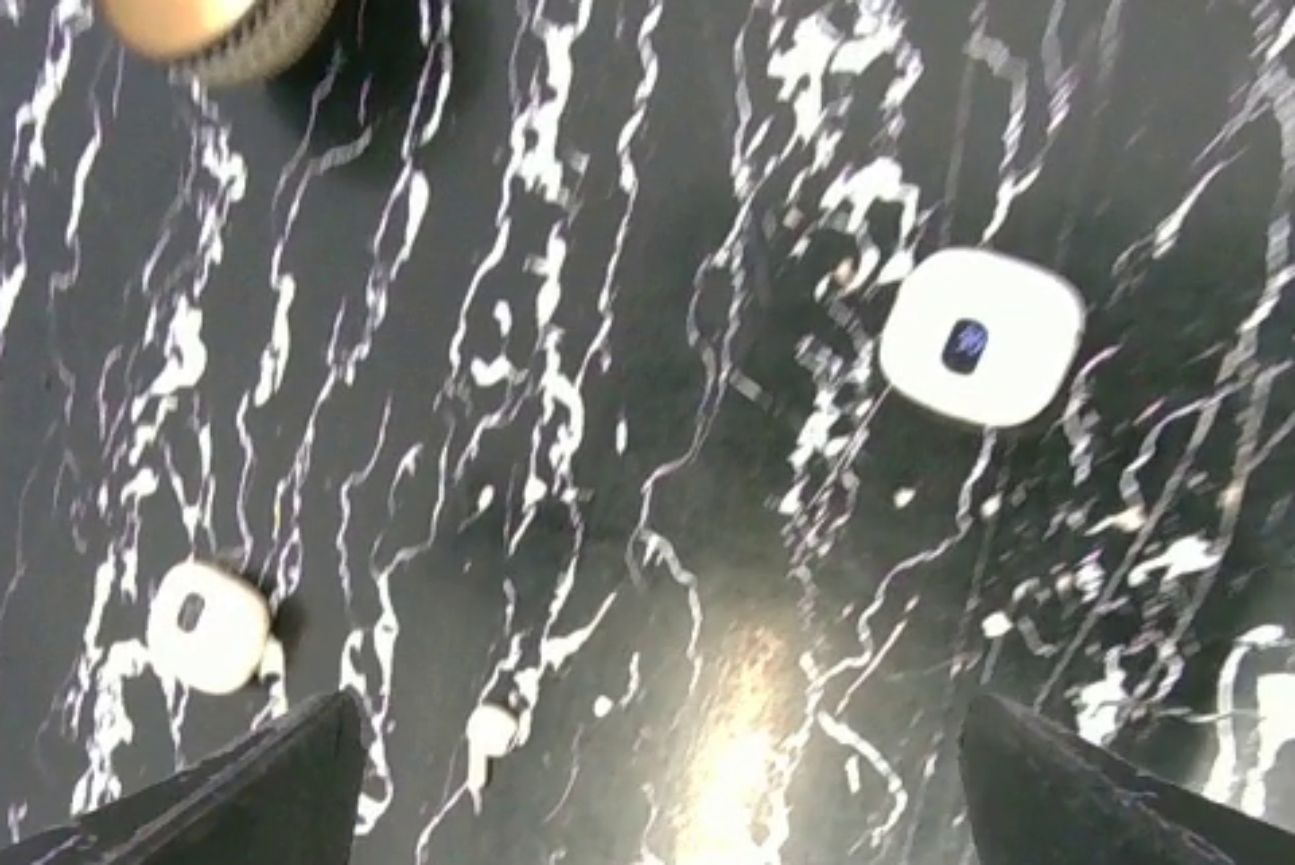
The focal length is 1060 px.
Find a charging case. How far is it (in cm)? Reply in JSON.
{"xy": [981, 343], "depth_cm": 30.3}
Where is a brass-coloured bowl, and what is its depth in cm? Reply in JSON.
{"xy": [227, 1], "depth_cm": 38.5}
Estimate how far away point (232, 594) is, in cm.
41.9
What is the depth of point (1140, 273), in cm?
31.0
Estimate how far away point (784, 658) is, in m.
0.347
